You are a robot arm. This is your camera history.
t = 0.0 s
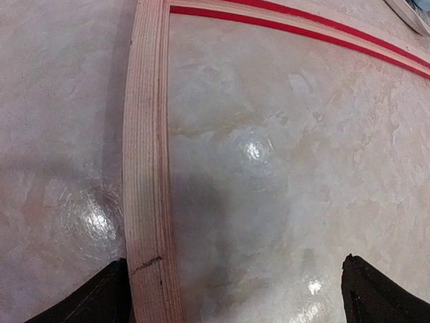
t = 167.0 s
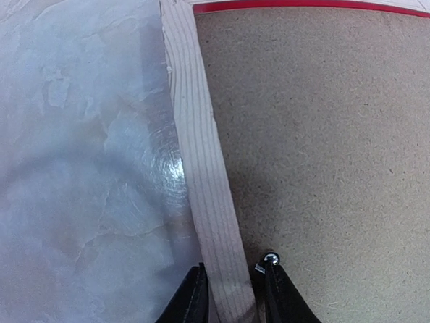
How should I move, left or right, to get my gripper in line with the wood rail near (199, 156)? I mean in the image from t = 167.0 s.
left
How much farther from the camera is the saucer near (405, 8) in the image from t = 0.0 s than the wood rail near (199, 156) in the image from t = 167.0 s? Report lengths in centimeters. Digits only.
15.3
